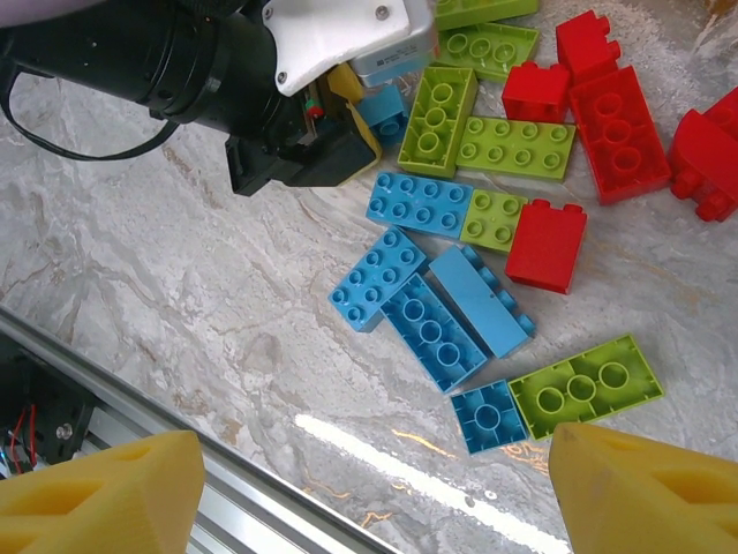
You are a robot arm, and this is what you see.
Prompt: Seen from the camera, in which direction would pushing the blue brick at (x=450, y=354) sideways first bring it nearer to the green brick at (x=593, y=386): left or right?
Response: right

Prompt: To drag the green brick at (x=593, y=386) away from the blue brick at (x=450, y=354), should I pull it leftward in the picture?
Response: no

